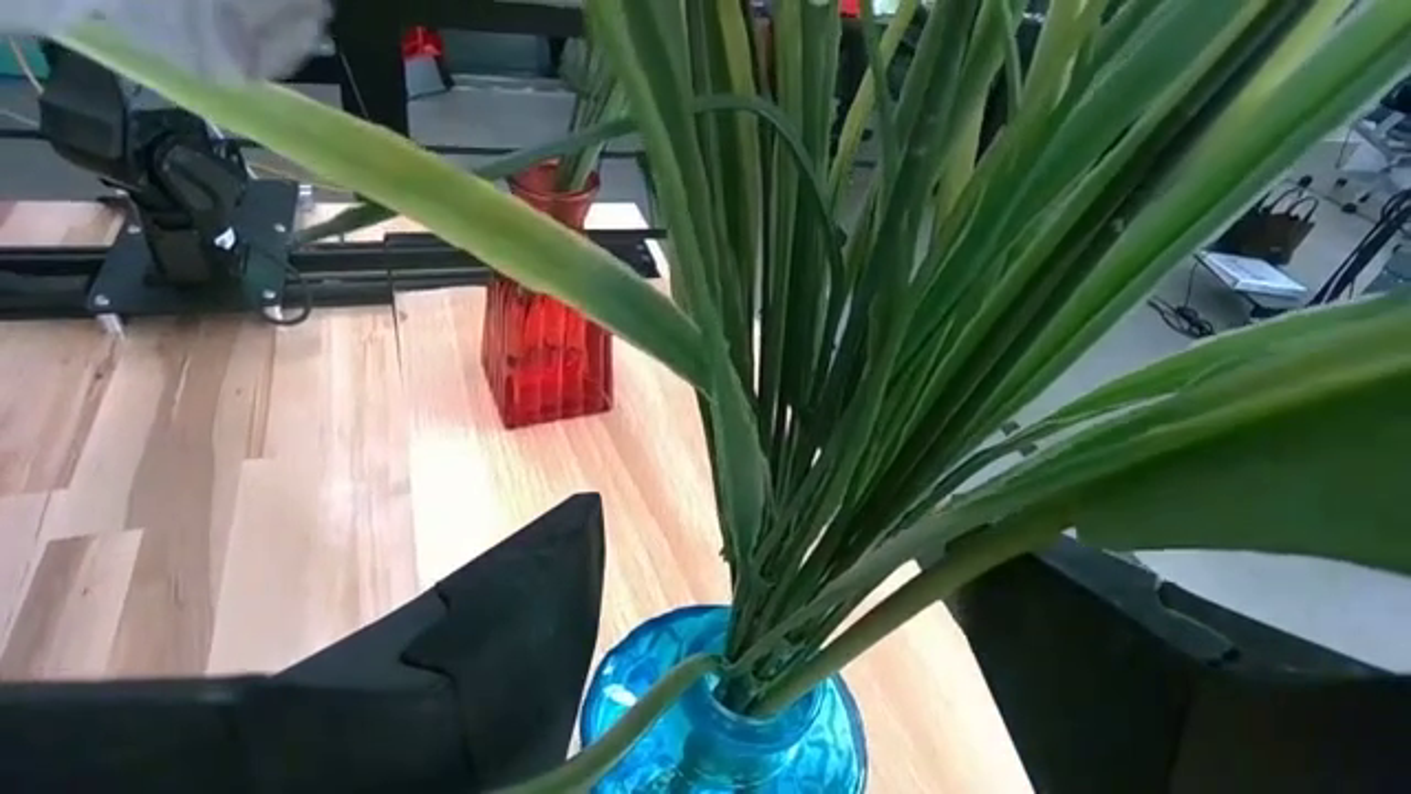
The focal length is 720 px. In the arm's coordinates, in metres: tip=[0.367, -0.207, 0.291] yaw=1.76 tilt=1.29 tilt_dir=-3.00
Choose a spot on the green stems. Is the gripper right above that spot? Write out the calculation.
Green stems: at (838, 376)
Where the gripper would land: (787, 518)
Error right in the image ≈ 0.000 m
Error up in the image ≈ -0.001 m
Image right, in the arm's axes = (cos(yaw), sin(yaw)) = (cos(1.76), sin(1.76)) = (-0.188, 0.982)
Image up, in the arm's axes = (-sin(yaw), cos(yaw)) = (-0.982, -0.188)
Move = error right × image right + error up × image up = 0.000 × (-0.188, 0.982) + (-0.001) × (-0.982, -0.188) = (0.001, 0.000) m
Goal = tip + move = (0.367, -0.207) + (0.001, 0.000) = (0.368, -0.207) m
Distance to move = √(0.001² + 0.000²) = 0.001 m
Lined up (within 0.02 m)? 0.001 < 0.02, so yes
